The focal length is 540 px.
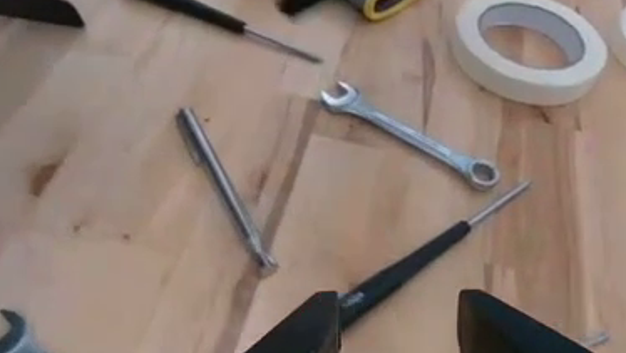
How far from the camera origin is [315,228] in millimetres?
302

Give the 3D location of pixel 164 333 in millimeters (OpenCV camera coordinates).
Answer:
(-70, 75, 258)

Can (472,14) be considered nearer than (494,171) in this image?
No

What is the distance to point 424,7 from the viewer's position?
44.8 cm

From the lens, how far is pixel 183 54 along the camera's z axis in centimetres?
39.3

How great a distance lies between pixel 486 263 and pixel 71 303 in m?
0.215

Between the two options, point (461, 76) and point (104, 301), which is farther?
point (461, 76)

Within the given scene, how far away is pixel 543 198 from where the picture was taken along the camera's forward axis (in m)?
0.324

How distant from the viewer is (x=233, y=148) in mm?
338

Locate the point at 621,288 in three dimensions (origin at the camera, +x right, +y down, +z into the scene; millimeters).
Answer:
(172, 62, 285)

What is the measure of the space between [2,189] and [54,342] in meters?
0.102

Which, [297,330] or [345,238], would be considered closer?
[297,330]

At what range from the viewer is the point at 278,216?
30.6cm

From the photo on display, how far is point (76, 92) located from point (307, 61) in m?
0.153

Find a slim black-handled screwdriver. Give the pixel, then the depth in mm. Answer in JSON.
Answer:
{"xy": [402, 271], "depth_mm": 277}

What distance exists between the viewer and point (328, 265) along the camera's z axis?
0.287 m

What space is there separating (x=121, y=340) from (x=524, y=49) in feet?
1.145

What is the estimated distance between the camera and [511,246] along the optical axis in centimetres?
30.0
